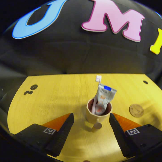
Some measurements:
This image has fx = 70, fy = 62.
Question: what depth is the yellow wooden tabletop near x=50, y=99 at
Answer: About 0.322 metres.

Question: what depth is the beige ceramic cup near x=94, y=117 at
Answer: About 0.169 metres.

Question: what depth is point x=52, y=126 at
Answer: About 0.084 metres.

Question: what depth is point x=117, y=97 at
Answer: About 0.323 metres.

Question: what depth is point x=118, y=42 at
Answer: About 0.291 metres.

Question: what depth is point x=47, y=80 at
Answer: About 0.449 metres.

